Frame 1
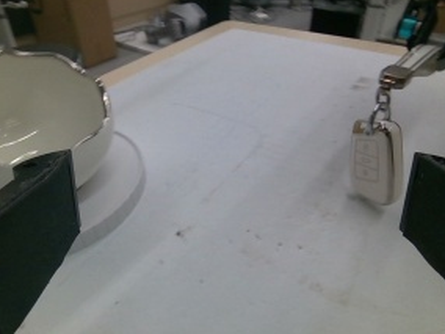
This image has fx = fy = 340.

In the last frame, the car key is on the right.
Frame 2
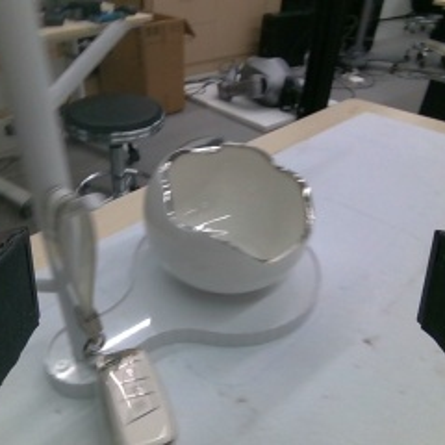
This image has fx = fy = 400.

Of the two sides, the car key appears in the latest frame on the left.
